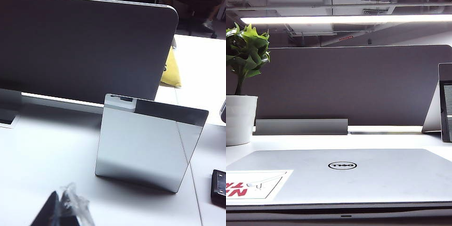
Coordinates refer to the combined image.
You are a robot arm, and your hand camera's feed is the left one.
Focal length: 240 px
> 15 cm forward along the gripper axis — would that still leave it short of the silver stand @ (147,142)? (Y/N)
Y
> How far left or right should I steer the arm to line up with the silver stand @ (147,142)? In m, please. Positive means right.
+0.141
